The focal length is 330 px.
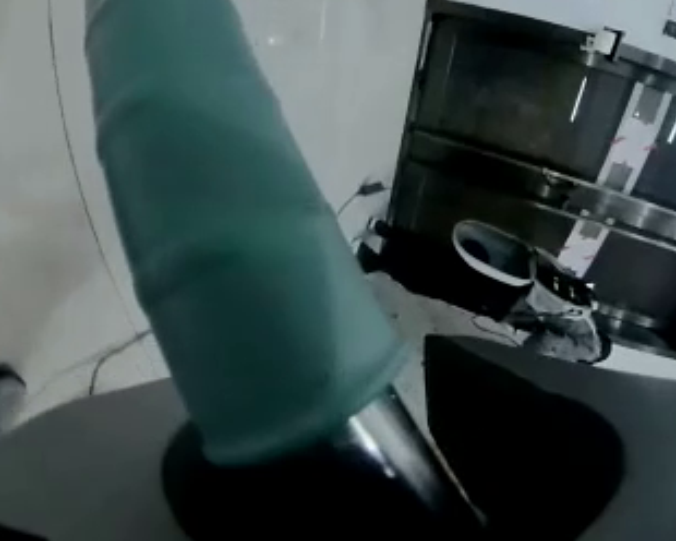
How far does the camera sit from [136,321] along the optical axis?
2.172 ft

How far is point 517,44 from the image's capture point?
1197mm

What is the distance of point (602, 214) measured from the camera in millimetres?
1535

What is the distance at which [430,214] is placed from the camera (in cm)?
207.9

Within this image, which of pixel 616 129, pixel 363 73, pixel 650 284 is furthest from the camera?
pixel 650 284

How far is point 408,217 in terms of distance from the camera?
216.5 cm

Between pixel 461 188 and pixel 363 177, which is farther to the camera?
pixel 461 188

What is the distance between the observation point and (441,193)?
6.370 feet

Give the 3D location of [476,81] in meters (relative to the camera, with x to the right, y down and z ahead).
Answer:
(0.724, -0.969, 1.425)

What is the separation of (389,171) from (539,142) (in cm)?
86.9

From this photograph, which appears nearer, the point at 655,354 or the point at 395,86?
the point at 395,86

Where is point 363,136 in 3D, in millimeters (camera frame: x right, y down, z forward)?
(95, -546, 1271)

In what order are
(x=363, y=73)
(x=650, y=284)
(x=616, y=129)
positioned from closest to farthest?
1. (x=363, y=73)
2. (x=616, y=129)
3. (x=650, y=284)

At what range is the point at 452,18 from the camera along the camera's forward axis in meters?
1.230

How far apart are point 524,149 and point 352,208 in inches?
40.45

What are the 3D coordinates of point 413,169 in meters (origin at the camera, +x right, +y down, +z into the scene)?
(0.462, -0.617, 1.930)

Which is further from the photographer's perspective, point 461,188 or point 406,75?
point 461,188

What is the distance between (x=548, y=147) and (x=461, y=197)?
608 millimetres

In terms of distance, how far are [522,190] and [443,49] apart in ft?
3.089

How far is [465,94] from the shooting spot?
150.0 cm

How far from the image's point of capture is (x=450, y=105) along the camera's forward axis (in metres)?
1.578

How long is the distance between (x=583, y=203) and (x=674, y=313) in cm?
118.6

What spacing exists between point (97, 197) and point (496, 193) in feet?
6.176
